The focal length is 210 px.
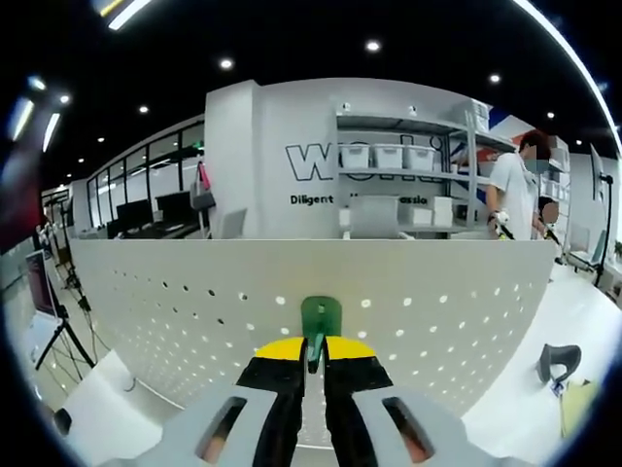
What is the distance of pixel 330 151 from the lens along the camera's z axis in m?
2.310

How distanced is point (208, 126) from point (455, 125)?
9.605 feet

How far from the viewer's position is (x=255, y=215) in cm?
235.0

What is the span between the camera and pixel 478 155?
1.848 metres

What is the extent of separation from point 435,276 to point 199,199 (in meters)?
2.611

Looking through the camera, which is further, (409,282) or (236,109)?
(236,109)

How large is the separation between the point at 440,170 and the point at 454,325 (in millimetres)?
2791

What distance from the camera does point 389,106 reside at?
2.078 meters

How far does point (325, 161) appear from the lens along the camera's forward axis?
2.350m

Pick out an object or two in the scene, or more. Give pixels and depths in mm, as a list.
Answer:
- green hook assembly (320, 316): 119 mm
- upright perforated mounting plate (437, 302): 110 mm

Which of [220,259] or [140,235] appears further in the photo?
[140,235]

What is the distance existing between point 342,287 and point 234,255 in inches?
2.62

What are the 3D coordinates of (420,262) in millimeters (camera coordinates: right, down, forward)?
(60, 12, 104)

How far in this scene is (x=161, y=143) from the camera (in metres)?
2.896

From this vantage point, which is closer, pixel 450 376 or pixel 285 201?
pixel 450 376

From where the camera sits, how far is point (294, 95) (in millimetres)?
2155

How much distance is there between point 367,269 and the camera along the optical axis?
0.358 ft

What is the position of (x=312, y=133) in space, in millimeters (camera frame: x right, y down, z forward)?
(-24, -1303, 2274)
